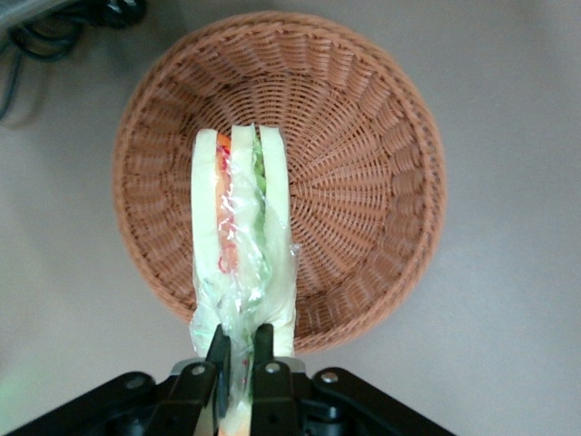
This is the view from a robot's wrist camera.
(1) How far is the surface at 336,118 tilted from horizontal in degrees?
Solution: 4 deg
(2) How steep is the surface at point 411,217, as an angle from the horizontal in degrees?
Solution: 56 deg
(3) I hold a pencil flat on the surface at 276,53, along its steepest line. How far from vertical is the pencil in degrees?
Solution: 30 deg
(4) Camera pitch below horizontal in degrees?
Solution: 76 deg
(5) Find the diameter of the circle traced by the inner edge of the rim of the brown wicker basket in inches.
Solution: 10.5 in
